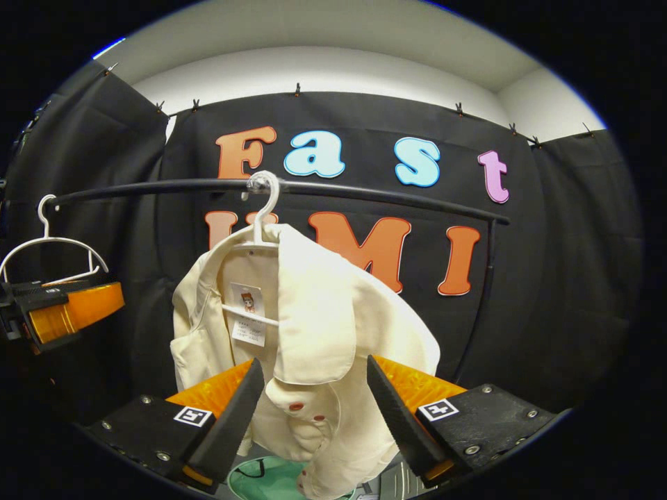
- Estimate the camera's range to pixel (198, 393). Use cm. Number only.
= 7.6
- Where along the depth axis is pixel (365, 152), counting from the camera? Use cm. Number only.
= 85.6
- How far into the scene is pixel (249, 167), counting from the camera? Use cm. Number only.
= 86.8
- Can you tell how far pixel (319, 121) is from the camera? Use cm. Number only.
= 86.4
